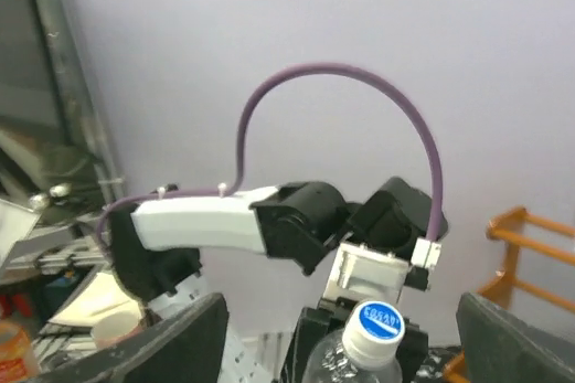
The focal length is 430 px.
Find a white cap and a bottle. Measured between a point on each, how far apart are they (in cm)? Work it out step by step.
White cap: pixel (374, 332), depth ≈ 22.3 cm
Bottle: pixel (352, 382), depth ≈ 24.1 cm
Offset across the image ≈ 3.3 cm
Depth offset = 24.1 - 22.3 = 1.8 cm
Straight-line distance = √(offset across the image² + depth offset²) = √(3.3² + 1.8²) = 3.8 cm
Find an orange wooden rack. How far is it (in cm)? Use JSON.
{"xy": [507, 227], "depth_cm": 72.1}
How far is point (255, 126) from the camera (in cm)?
73.3
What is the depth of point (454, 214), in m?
0.827
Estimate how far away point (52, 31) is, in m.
0.626
